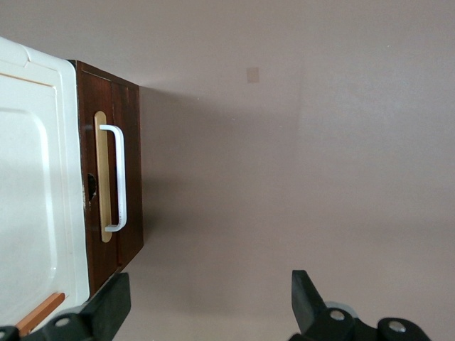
Only counting the approach direction, the white bar handle is forward of the fingertip plane by 27.1 centimetres.
For the arm to point straight at the white bar handle, its up/down shift in the gripper's own frame is 8.0 centimetres up.
To be in line with the white bar handle, the fingertips should slide 17.5 centimetres to the left.
